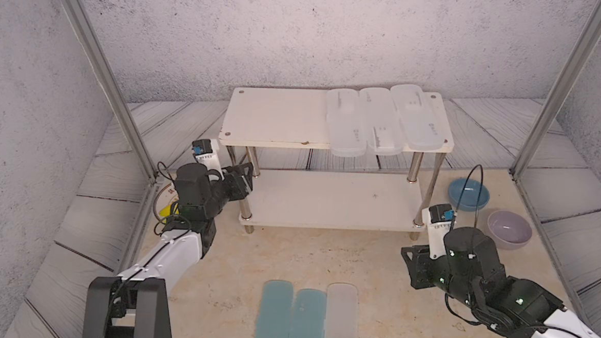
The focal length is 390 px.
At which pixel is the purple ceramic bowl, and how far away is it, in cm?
(507, 229), 105.3 cm
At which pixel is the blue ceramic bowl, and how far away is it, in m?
(466, 194), 1.157 m
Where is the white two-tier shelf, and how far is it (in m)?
(287, 169), 1.275 m
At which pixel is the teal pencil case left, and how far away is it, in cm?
(271, 333), 89.0 cm
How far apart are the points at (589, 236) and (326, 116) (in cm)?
72.2
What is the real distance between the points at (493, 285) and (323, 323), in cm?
45.3
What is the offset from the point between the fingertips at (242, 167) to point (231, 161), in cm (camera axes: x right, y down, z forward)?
-1.8, -1.0, -3.5
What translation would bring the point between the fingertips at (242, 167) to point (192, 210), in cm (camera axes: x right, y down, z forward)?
-5.8, 9.6, -19.4
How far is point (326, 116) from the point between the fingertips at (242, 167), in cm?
23.0
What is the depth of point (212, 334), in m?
0.901
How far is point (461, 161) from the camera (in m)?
1.255
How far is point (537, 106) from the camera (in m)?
1.099
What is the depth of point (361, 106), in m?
0.873
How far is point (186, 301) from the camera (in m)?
0.952
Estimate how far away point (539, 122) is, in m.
1.117
